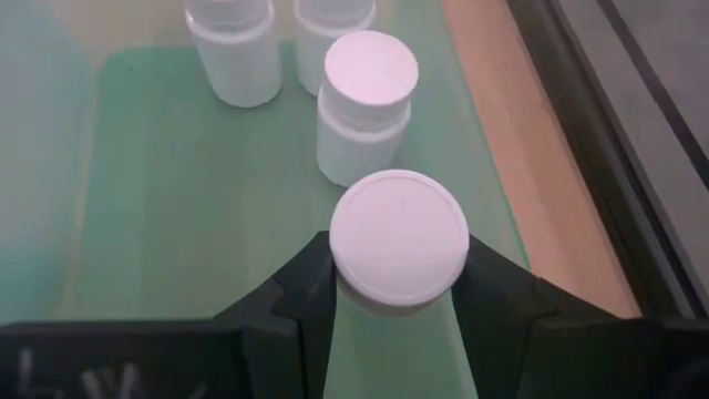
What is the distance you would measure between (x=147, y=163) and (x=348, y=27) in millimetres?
113

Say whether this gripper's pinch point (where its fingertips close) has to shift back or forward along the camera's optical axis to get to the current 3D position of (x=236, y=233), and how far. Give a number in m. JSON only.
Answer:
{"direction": "forward", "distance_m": 0.054}

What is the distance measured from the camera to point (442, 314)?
15.8cm

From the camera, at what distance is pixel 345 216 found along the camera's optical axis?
0.090m

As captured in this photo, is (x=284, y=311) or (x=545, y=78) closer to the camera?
(x=284, y=311)

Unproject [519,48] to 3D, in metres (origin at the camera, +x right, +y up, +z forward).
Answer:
(0.103, 0.093, 0.222)

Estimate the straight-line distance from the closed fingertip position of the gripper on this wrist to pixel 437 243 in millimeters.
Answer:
27

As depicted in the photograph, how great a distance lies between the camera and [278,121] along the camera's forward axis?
187 mm

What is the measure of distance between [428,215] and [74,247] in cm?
15.5

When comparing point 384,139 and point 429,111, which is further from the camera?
point 429,111

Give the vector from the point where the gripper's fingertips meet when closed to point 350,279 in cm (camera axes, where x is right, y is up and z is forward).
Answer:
(-1.1, 0.0, -2.6)

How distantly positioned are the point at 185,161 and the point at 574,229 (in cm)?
19.6

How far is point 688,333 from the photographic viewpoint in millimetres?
36

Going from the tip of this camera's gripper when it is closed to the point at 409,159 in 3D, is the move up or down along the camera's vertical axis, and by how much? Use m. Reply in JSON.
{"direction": "up", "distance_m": 0.039}

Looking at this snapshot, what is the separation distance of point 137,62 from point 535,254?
0.228 metres

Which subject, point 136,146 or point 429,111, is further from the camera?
point 429,111

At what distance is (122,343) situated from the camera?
3.5 centimetres

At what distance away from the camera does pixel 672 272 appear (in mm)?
168

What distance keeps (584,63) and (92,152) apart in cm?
26.7

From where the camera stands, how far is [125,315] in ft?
0.481

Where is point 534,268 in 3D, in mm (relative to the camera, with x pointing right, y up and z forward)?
(86, -33, 170)

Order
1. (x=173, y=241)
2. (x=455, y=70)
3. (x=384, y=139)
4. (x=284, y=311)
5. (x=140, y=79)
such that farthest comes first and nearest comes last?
(x=455, y=70), (x=140, y=79), (x=173, y=241), (x=384, y=139), (x=284, y=311)

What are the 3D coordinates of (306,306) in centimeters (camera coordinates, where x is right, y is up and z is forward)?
(-0.9, -2.0, 6.8)

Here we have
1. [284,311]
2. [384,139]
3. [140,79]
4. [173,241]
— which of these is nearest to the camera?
[284,311]

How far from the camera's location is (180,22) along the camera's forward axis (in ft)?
0.668

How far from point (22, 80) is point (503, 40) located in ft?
0.880

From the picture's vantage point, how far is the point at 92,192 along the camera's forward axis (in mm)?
164
